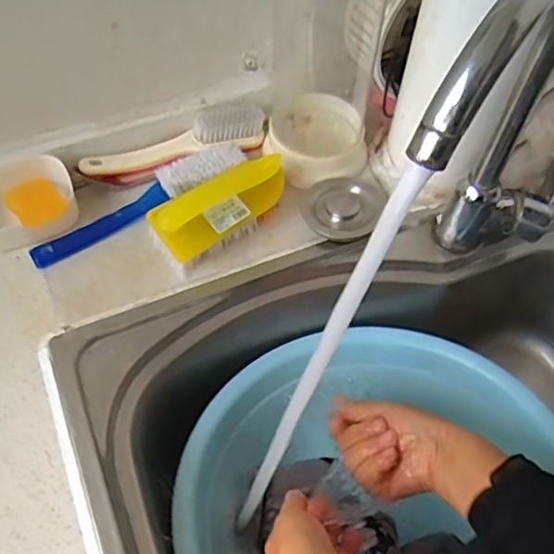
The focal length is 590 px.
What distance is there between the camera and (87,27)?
1.837 feet

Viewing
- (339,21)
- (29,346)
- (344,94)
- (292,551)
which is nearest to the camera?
(292,551)

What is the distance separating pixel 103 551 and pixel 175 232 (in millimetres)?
267

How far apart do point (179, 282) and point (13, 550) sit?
0.833 feet

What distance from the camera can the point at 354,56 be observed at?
0.62 m

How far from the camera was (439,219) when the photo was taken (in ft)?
1.90

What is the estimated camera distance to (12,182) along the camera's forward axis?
1.926ft

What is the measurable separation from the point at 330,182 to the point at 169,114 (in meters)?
0.18

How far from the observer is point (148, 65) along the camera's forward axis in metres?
0.58

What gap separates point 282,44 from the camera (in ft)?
1.75

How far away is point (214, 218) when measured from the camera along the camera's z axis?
557 mm

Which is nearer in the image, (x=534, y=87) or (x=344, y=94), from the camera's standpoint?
(x=534, y=87)

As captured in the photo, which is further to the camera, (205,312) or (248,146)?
(248,146)

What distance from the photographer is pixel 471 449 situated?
0.48 meters

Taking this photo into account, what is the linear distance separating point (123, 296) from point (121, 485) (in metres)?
0.17

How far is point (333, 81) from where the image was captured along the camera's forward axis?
25.74 inches

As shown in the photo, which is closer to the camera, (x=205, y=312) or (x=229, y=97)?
(x=205, y=312)

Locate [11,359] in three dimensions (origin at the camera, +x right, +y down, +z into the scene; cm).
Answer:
(-23.1, 7.2, 51.2)

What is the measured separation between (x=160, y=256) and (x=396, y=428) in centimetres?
26.9

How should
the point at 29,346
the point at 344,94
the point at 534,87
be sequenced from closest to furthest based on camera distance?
the point at 534,87 → the point at 29,346 → the point at 344,94

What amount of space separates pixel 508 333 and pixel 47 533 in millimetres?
534

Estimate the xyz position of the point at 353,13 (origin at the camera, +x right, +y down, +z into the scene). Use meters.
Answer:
(0.075, -0.258, 0.576)

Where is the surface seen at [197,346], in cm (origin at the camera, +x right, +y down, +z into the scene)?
(-7.4, 6.4, 54.8)
